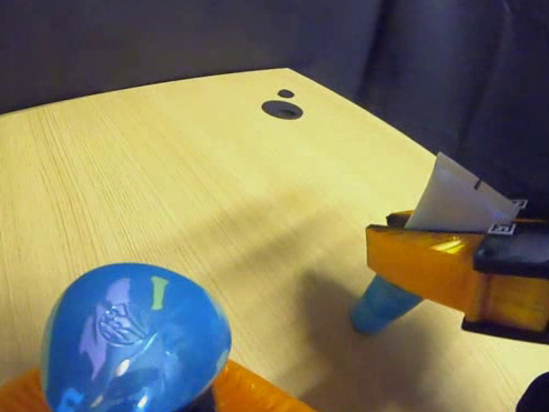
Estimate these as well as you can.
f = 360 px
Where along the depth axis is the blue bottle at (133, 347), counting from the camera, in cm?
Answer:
8.0 centimetres
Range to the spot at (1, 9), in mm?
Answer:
214 millimetres
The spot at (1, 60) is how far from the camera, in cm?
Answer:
25.6 centimetres
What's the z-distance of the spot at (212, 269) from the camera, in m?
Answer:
0.271 metres
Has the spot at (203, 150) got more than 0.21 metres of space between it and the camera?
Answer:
yes
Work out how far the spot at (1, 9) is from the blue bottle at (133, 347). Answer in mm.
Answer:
360 millimetres
